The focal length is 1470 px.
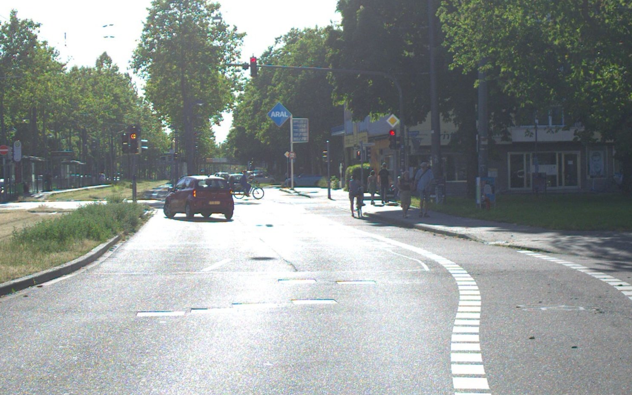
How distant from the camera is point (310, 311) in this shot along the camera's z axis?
16.4 m

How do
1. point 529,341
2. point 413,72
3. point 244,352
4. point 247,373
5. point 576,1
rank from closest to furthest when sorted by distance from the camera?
point 247,373, point 244,352, point 529,341, point 576,1, point 413,72

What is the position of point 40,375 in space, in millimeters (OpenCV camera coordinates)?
(-2117, 1354, 11206)

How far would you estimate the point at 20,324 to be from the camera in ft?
49.1

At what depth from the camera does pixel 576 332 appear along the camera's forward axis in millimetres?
14326

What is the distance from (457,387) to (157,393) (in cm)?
218

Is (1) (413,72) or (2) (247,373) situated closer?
(2) (247,373)

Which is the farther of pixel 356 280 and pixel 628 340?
pixel 356 280

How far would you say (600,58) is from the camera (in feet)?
103

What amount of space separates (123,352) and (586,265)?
13.0 m

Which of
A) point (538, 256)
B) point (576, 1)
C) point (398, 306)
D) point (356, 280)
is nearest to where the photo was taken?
point (398, 306)

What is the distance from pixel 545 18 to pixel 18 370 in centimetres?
2713

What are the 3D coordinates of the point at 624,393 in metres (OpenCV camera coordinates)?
(2.21, 1.39, 10.55)

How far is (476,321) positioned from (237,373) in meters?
4.58

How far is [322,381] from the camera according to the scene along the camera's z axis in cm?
1085

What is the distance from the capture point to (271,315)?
15867mm

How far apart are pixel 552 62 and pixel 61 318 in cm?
2493

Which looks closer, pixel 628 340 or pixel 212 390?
pixel 212 390

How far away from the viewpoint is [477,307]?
16949mm

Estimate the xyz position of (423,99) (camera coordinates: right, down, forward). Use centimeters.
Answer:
(450, -407, 6134)

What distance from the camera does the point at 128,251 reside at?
29.1 meters

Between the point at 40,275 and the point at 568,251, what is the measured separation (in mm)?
11705

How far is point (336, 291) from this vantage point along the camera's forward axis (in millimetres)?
18857
